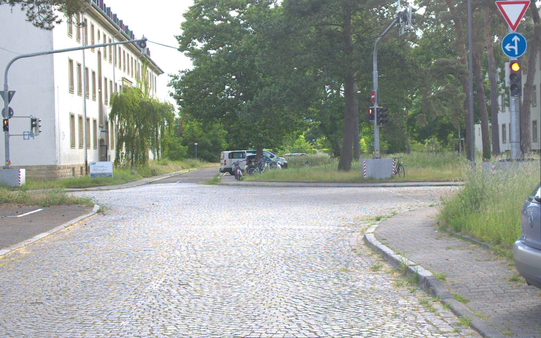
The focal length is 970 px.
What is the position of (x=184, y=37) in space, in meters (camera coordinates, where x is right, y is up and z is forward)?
(-5.71, 8.64, 65.37)

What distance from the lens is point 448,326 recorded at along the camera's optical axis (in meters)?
8.76

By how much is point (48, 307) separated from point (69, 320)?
973 mm

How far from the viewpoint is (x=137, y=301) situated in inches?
397

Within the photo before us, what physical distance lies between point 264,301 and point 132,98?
65316 millimetres

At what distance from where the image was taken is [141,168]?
7068 cm

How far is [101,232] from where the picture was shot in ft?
65.5

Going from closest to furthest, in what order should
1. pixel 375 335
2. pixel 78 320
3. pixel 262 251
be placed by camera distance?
pixel 375 335 → pixel 78 320 → pixel 262 251

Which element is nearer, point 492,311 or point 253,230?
point 492,311

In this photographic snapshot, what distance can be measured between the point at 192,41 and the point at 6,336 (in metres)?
57.2

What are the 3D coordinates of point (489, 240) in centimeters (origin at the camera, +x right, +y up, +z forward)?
(320, -108, 1400)

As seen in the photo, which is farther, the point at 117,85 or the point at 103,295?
the point at 117,85

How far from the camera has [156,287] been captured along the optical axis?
11172 millimetres

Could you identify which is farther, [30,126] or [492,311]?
[30,126]

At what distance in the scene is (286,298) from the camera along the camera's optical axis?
10185 millimetres

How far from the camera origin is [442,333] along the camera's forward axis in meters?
8.39

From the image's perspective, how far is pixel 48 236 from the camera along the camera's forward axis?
19.3 metres

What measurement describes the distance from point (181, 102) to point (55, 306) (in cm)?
6663

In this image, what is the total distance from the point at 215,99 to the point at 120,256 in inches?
1970

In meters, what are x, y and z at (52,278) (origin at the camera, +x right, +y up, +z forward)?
(-2.76, -1.43, 12.31)

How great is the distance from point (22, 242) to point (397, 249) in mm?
7387

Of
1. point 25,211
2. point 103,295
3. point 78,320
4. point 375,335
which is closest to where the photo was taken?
point 375,335

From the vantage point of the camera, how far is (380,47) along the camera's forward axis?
48.3m
